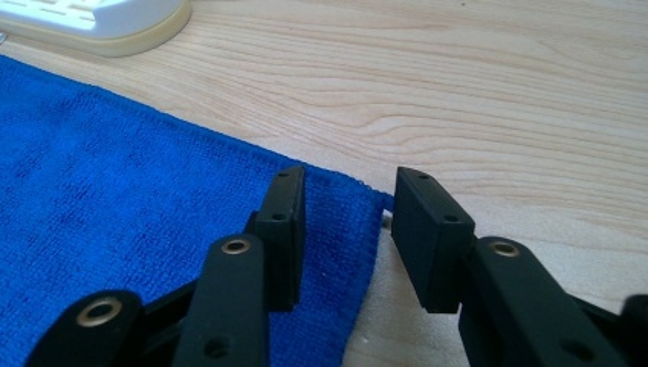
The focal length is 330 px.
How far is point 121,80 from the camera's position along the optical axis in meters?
0.168

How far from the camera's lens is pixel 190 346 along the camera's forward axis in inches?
1.82

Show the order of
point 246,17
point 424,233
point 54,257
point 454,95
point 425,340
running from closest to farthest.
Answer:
point 424,233 → point 425,340 → point 54,257 → point 454,95 → point 246,17

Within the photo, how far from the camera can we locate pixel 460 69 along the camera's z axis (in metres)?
0.153

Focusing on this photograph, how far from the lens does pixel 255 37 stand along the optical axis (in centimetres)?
17.8

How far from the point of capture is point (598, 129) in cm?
12.9

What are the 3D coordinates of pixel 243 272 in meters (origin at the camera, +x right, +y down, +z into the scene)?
(-0.015, 0.016, 0.061)

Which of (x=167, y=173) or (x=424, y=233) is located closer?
(x=424, y=233)

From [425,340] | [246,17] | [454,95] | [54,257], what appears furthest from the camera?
[246,17]

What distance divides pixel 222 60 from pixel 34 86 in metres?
0.092

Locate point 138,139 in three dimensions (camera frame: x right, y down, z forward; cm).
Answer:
(-7.9, -1.8, 14.1)

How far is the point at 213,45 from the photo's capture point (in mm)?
177

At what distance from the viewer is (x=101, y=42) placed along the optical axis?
0.170 meters

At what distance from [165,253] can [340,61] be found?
11.4 centimetres

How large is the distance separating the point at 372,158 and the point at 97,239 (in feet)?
0.345

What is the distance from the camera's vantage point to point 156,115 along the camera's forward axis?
0.476ft

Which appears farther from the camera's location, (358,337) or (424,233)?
(358,337)

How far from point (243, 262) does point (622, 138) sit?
0.147m

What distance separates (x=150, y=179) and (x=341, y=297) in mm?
87

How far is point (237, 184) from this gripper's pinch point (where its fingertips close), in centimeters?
4.3

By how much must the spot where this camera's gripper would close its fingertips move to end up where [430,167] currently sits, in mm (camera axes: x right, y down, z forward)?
(32, -13, 13)

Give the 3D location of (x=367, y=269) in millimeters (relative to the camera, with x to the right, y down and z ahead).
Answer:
(14, 27, 103)

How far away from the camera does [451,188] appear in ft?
0.395

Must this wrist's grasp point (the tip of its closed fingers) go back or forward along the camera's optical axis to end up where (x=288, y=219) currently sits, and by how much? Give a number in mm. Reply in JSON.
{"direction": "back", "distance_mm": 42}

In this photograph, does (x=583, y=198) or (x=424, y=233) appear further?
(x=583, y=198)

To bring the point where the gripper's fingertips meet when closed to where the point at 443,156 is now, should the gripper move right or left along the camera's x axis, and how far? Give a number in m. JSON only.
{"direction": "right", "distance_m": 0.038}
